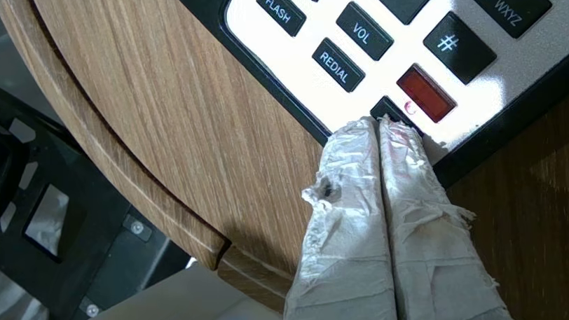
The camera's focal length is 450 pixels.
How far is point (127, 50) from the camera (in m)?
0.197
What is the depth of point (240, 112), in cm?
18.3
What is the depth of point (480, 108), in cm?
11.0
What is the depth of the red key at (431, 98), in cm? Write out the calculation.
True size ~ 1.5 cm
Endpoints: (405, 73), (447, 114)
Apparent size = sqrt((447 - 405)**2 + (114 - 73)**2) = 59 px
Distance = focal length * true size / apparent size = 450 * 1.5 / 59 = 11.4 cm
